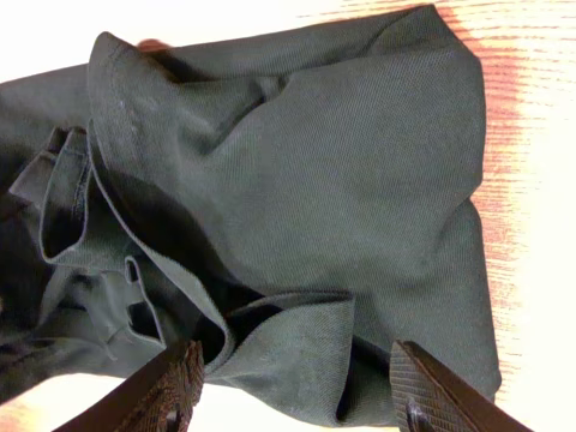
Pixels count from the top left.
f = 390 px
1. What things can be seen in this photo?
A dark grey-green piece of fabric, a light wood-grain surface and two dark ridged gripper fingers are in view.
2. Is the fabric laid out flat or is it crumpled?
It is crumpled and loosely folded over itself, especially on the left side.
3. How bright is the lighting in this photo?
The lighting is bright, with parts of the pale surface washed out to nearly white.
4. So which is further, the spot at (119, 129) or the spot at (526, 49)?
The spot at (119, 129)
